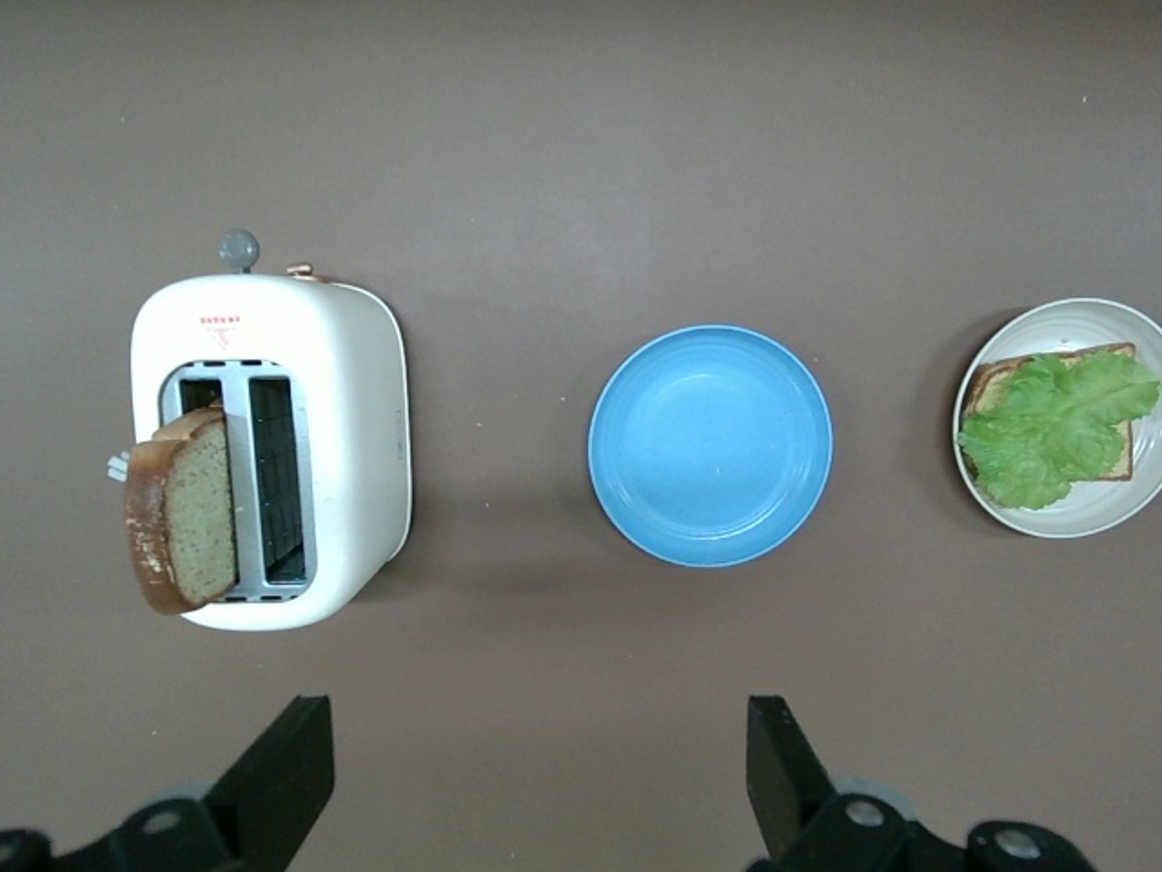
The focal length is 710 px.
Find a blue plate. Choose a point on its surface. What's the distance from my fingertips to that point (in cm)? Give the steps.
Where the fingertips would meet: at (542, 709), depth ≈ 16.4 cm
Blue plate: at (712, 447), depth ≈ 58.7 cm
Ahead = object depth − fingertip depth = 58.7 − 16.4 = 42.3 cm
Right of the fingertips ≈ 11.5 cm
Down from the fingertips ≈ -5.9 cm
Total distance = √(ahead² + right² + down²) = √(42.3² + 11.5² + (-5.9)²) = 44.2 cm
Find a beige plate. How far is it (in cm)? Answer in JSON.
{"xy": [1088, 518], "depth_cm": 59.4}
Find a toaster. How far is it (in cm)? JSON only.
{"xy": [356, 436], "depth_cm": 44.1}
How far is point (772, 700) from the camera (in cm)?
14.3
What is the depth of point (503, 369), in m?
0.580
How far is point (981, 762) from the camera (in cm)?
64.0
